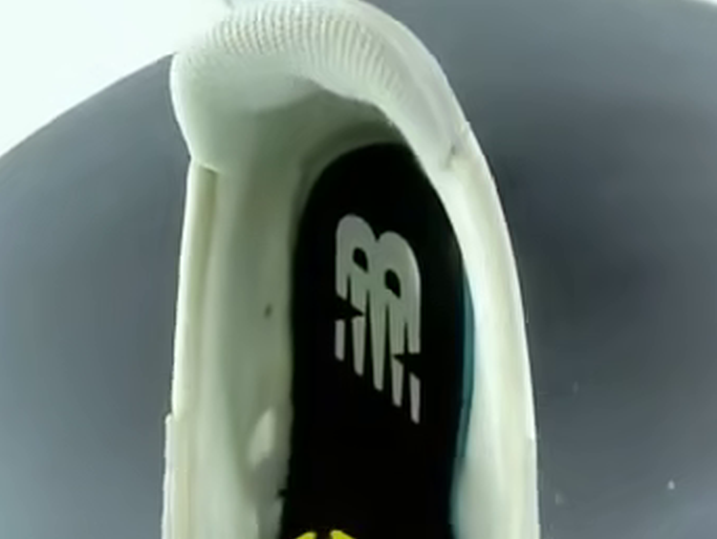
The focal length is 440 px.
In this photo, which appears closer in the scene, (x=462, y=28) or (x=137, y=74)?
(x=462, y=28)

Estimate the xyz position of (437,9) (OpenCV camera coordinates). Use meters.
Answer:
(0.037, -0.123, 0.179)

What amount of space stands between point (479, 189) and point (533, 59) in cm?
12.5

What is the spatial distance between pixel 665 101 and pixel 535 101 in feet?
0.233

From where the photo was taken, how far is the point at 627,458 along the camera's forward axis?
0.506 feet

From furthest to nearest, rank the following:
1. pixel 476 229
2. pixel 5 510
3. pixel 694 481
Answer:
pixel 5 510, pixel 694 481, pixel 476 229

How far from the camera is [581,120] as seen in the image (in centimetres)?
16.8

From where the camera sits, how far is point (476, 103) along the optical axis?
0.568 feet

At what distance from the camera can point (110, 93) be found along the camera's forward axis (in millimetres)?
198

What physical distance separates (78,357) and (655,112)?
301 mm

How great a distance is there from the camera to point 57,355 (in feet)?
0.618

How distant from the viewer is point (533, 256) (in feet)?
0.545

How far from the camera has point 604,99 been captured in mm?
167

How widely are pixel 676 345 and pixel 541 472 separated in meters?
0.083

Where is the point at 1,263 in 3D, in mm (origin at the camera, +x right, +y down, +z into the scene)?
(-206, -17, 199)

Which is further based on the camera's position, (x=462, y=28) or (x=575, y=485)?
(x=462, y=28)

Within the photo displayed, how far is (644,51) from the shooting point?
16.7 cm

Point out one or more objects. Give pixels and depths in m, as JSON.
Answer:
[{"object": "white shoe", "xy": [210, 317], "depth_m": 0.108}, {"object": "black insole", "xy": [378, 336], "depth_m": 0.140}]
